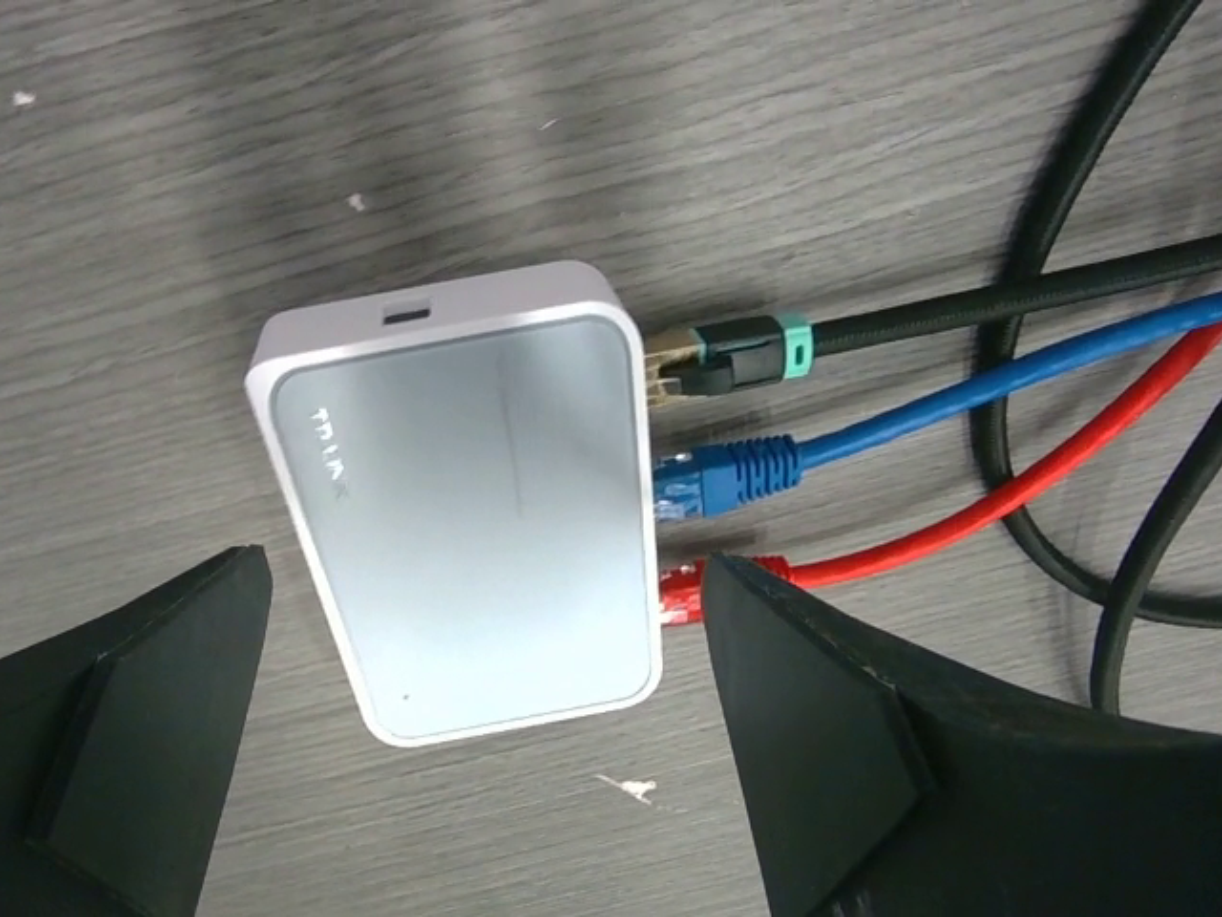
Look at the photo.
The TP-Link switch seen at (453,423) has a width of 6.9 centimetres.
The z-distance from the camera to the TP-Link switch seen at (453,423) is 14.9 centimetres.
